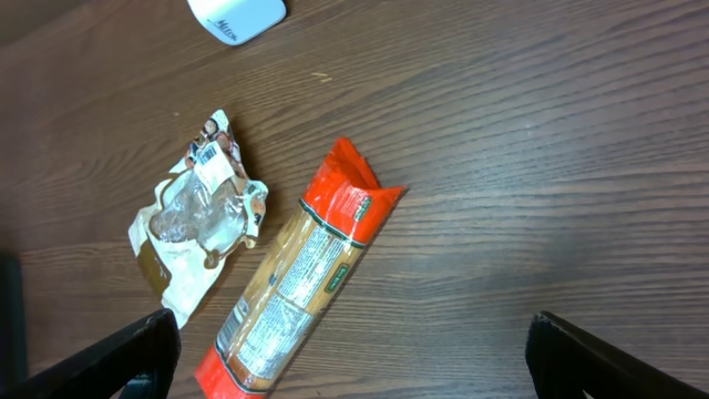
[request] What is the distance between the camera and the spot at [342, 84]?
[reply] 373 mm
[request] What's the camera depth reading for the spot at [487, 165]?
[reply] 312 mm
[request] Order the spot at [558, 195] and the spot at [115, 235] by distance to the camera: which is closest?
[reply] the spot at [558, 195]
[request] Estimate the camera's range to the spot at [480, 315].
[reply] 306 mm
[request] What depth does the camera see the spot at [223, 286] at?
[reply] 415 mm
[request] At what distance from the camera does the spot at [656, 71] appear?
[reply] 270 mm
